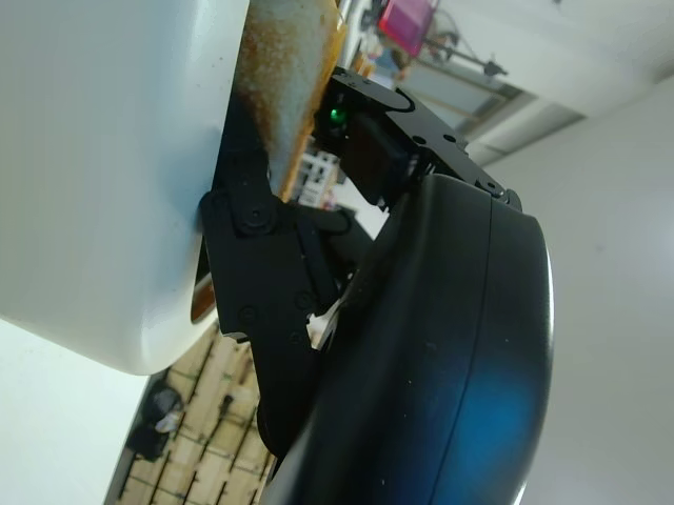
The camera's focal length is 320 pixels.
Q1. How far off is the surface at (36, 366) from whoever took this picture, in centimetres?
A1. Around 26.7 cm.

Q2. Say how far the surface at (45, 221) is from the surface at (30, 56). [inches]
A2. ~1.6 in

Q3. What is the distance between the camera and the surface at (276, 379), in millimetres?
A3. 68 mm or so.

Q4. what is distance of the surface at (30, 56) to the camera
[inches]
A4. About 2.6 in.

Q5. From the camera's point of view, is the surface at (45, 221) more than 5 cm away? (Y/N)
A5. Y

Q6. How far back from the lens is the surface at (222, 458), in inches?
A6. I'd say 112.9 in.

